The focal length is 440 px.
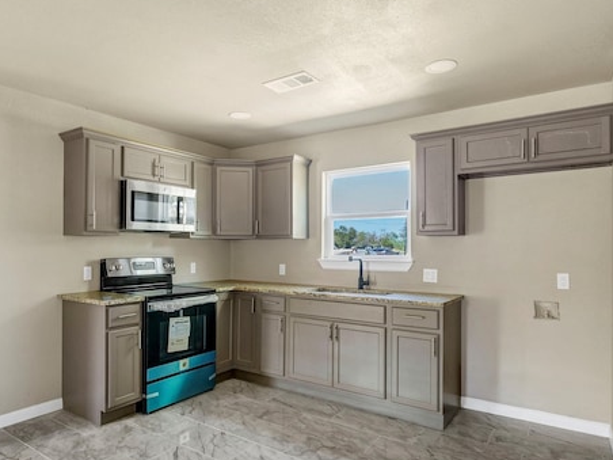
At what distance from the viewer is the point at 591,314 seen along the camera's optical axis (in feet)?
11.2

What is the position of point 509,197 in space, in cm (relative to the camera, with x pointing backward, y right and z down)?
(-370, 163, -26)

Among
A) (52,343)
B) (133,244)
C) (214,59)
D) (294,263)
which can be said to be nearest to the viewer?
(214,59)

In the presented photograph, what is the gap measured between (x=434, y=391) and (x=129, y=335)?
7.85ft

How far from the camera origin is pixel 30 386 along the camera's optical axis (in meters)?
3.22

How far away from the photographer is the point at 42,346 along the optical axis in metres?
3.32

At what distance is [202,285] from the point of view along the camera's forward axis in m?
4.45

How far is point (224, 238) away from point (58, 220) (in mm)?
1684

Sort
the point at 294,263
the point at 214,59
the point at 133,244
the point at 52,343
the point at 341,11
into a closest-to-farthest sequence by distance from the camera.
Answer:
the point at 341,11 < the point at 214,59 < the point at 52,343 < the point at 133,244 < the point at 294,263

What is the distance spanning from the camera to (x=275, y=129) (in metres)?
4.55

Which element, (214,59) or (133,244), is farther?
(133,244)

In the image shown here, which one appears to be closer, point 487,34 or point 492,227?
point 487,34

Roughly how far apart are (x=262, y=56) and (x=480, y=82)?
1630mm

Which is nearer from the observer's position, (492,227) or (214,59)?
(214,59)

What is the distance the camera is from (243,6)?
2.24 m

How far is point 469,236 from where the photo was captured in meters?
3.85

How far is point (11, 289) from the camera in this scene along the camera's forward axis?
3.13 meters

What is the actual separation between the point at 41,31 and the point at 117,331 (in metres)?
2.07

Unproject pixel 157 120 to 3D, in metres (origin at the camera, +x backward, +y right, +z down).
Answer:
(-4.12, -1.43, -1.05)

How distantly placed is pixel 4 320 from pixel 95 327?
2.21 ft

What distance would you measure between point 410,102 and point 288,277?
7.19 ft

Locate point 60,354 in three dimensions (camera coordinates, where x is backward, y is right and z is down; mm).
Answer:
(-3436, -2063, 1045)

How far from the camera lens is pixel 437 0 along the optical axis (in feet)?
7.40
